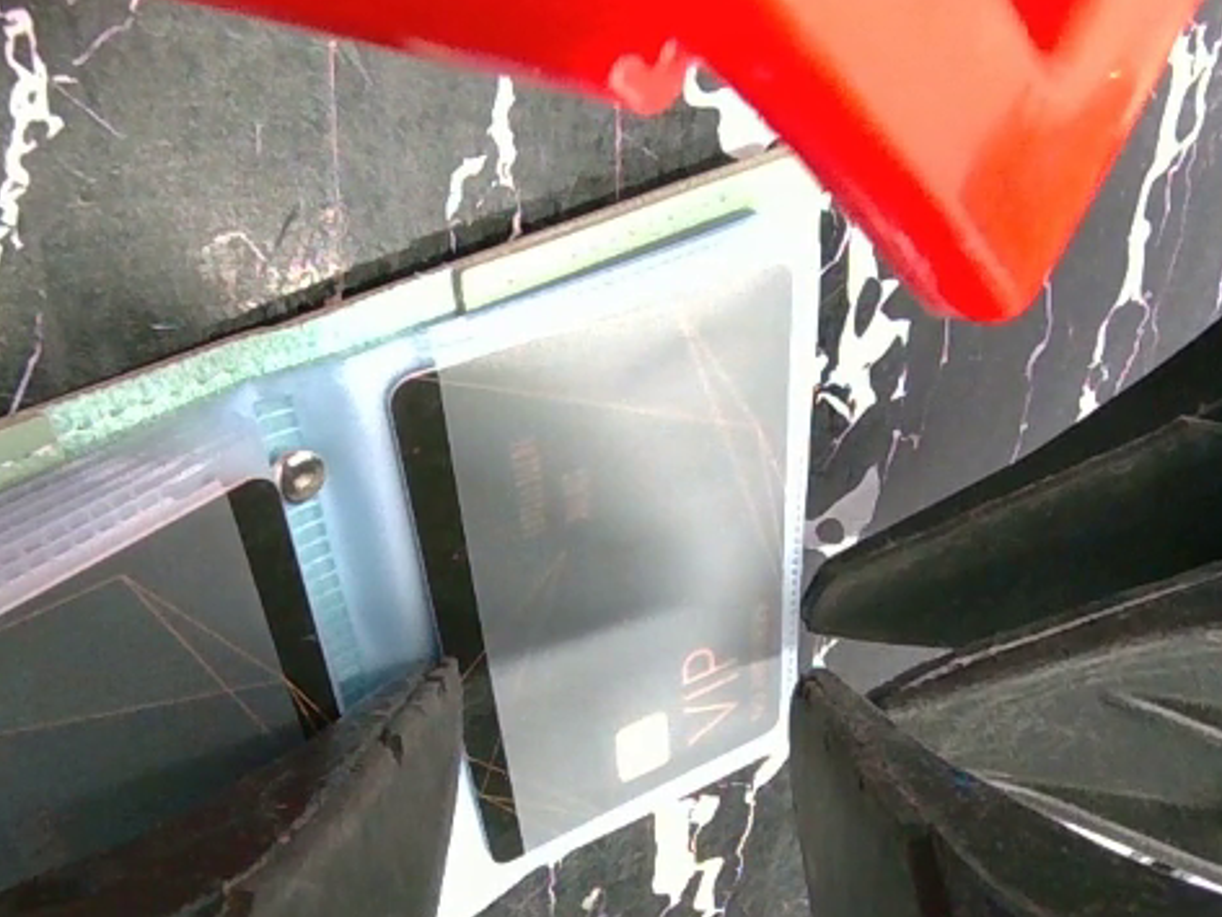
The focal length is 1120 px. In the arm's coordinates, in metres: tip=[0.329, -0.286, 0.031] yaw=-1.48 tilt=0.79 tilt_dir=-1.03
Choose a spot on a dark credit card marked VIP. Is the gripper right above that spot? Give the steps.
Dark credit card marked VIP: at (620, 545)
Where the gripper would land: (563, 649)
Gap right in the picture: about 0.010 m
Gap up in the picture: about 0.013 m
Picture right, in the arm's axes = (cos(yaw), sin(yaw)) = (cos(-1.48), sin(-1.48)) = (0.091, -0.996)
Picture up, in the arm's axes = (-sin(yaw), cos(yaw)) = (0.996, 0.091)
Move = gap right * picture right + gap up * picture up = 0.010 * (0.091, -0.996) + 0.013 * (0.996, 0.091) = (0.014, -0.009) m
New position = tip + move = (0.329, -0.286) + (0.014, -0.009) = (0.343, -0.295) m
Distance to move = sqrt(0.014^2 + (-0.009)^2) = 0.017 m
Lined up (within 0.02 m)? 0.017 < 0.02, so yes
